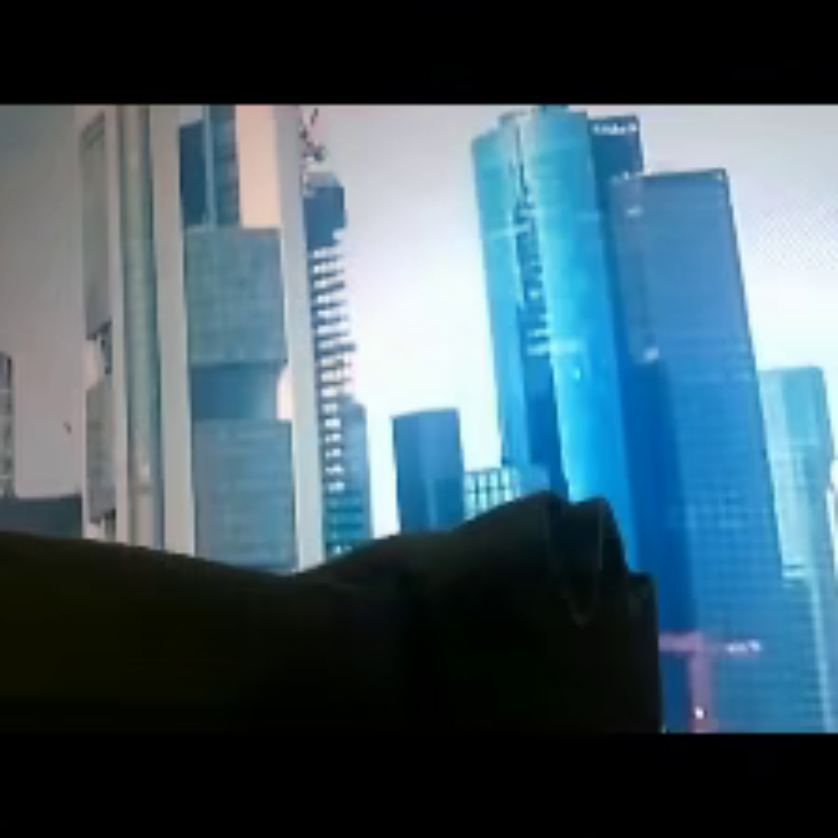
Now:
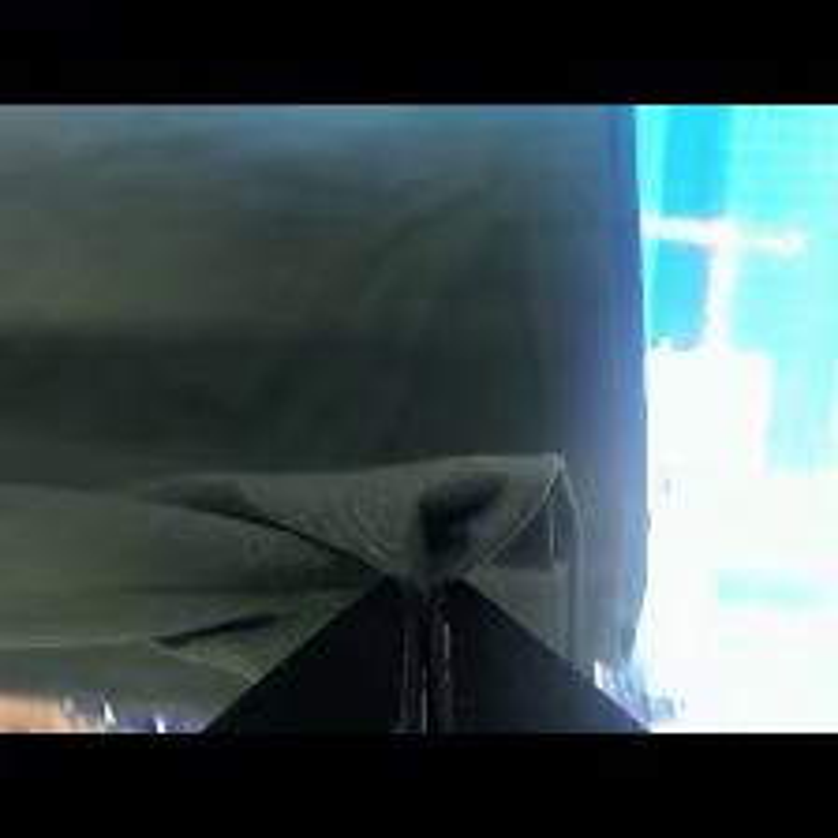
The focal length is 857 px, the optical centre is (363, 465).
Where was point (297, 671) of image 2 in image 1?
on the gripper
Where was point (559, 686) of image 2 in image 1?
on the gripper
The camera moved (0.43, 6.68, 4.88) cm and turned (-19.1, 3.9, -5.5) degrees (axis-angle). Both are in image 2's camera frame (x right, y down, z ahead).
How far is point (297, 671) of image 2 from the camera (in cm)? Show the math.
In image 1: it moves with the camera, so can't triangulate
Depth by eye ≈ 11.4 cm
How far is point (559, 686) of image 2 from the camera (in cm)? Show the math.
In image 1: it moves with the camera, so can't triangulate
Depth by eye ≈ 11.0 cm
